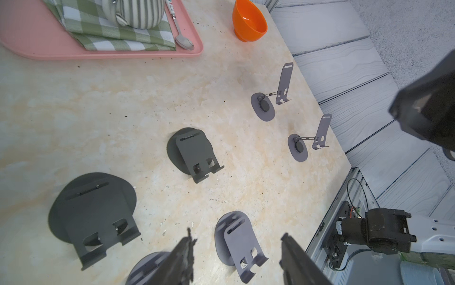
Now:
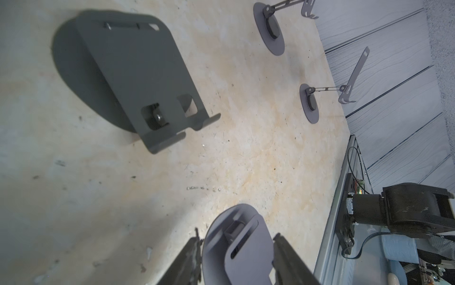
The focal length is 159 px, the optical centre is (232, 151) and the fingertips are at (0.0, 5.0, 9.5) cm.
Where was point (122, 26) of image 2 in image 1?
[187, 135]
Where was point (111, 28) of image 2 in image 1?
[184, 140]
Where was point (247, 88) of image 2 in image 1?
[244, 146]
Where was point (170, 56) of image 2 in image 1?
[204, 142]
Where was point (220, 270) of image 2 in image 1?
[222, 238]
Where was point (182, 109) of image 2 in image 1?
[207, 164]
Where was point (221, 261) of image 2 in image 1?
[222, 234]
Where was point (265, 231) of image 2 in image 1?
[250, 227]
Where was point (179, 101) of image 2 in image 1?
[206, 161]
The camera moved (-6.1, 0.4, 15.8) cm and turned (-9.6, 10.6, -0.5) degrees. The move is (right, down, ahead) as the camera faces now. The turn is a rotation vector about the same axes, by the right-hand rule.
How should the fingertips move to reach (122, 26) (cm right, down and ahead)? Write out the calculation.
Same point in image 1: (187, 135)
Lens distortion: small
Corrected for the turn = (187, 135) rotated by (9.6, -10.6, 0.5) degrees = (151, 104)
Parallax in y = 104 − 26 = 78 px
Pixels from centre = 104 − 151 = -47 px
Depth = (focal length × move down − pixels from centre × move ahead) / parallax = (159 × 0.4 − (-47) × 15.8) / 78 = (63.6 − (-742.6)) / 78 = 806.2 / 78 = 10.3 cm
Right of the camera ≈ -7.2 cm
Down from the camera ≈ -7.6 cm
Offset = (right, down, depth) − fingertips = (-7.2, -7.6, 10.3) − (0.0, 5.0, 9.5) = (-7.2, -12.6, 0.8) cm
Is that point where the fingertips would close? no
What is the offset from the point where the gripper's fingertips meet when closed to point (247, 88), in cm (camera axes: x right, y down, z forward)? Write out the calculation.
Same point in image 1: (244, 146)
Lens distortion: small
Corrected for the turn = (244, 146) rotated by (9.6, -10.6, 0.5) degrees = (215, 119)
Parallax in x = 215 − 247 = -32 px
Pixels from centre = 215 − 232 = -17 px
Depth = (focal length × move right − pixels from centre × move ahead) / parallax = (159 × (-6.1) − (-17) × 15.8) / (-32) = (-969.9 − (-268.6)) / (-32) = -701.3 / (-32) = 21.9 cm
Right of the camera ≈ 2.1 cm
Down from the camera ≈ -8.1 cm
Offset = (right, down, depth) − fingertips = (2.1, -8.1, 21.9) − (0.0, 5.0, 9.5) = (2.1, -13.1, 12.4) cm
Is that point where the fingertips would close? no
